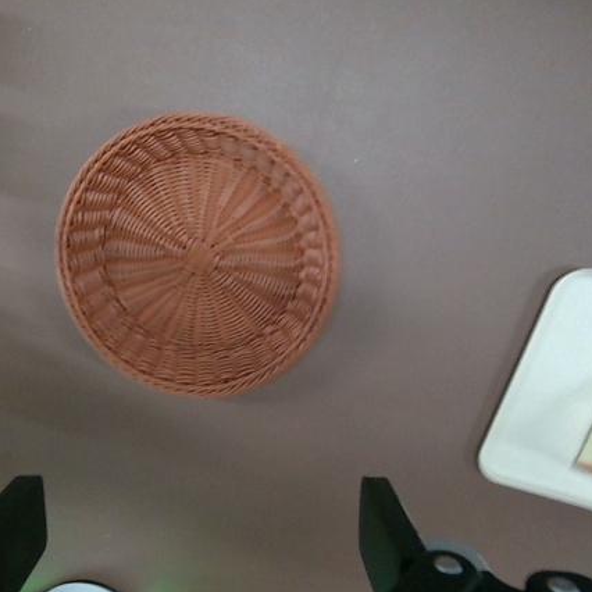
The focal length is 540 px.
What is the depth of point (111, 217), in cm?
58.8
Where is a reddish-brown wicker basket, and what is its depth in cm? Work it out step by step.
Location: (198, 239)
Endpoints: (57, 255), (338, 255)
Span in the image = 338 − 57 = 281 px
Real span ≈ 29.0 cm
Depth = focal length × real span / span in the image = 540 × 29.0 / 281 = 55.7 cm
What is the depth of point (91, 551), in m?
0.717
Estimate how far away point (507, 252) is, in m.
0.578
